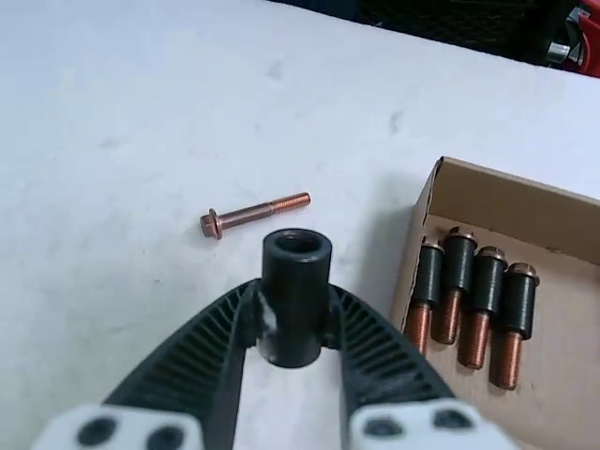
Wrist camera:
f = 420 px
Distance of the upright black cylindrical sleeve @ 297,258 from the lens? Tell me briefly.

From the viewpoint of this photo, the upright black cylindrical sleeve @ 297,258 is 11.6 centimetres away.

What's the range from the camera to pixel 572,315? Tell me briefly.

The camera is separated from pixel 572,315 by 25.8 centimetres.

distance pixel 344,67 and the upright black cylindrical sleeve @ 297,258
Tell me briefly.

The upright black cylindrical sleeve @ 297,258 lies at a distance from pixel 344,67 of about 29.6 centimetres.

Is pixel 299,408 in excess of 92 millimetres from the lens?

yep

